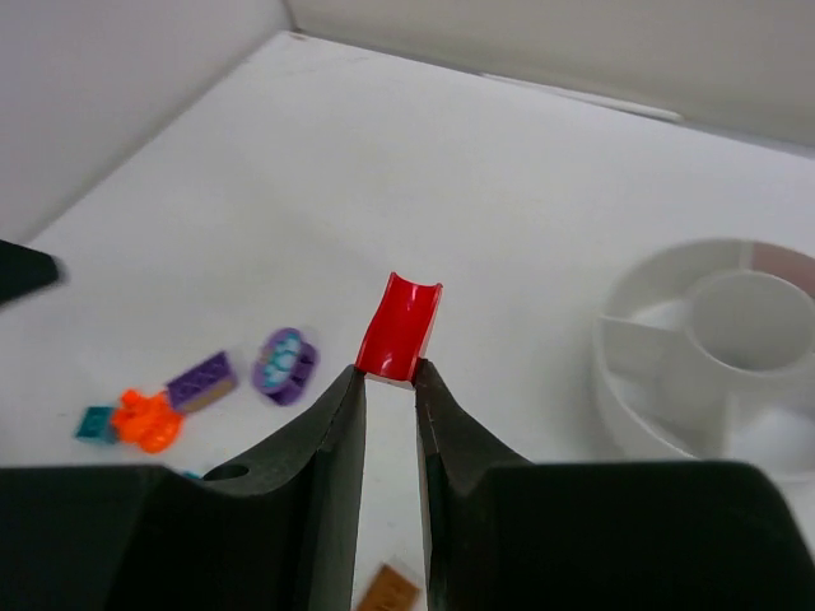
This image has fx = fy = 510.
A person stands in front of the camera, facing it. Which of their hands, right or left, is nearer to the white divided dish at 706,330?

left

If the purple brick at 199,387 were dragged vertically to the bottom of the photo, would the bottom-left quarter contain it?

yes

